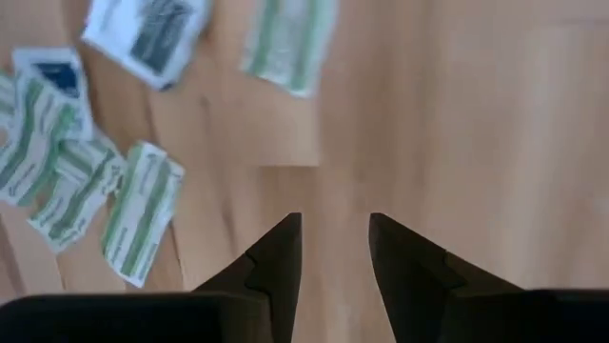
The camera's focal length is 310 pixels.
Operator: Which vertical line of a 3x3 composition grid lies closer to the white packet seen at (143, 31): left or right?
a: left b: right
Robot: a: left
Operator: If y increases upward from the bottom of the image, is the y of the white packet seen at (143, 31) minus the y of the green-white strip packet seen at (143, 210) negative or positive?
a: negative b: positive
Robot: b: positive
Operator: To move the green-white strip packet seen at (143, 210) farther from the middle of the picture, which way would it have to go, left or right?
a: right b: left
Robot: b: left
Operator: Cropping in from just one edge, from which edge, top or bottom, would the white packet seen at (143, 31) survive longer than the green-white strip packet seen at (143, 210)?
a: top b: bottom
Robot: b: bottom
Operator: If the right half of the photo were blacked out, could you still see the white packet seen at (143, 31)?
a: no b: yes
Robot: b: yes
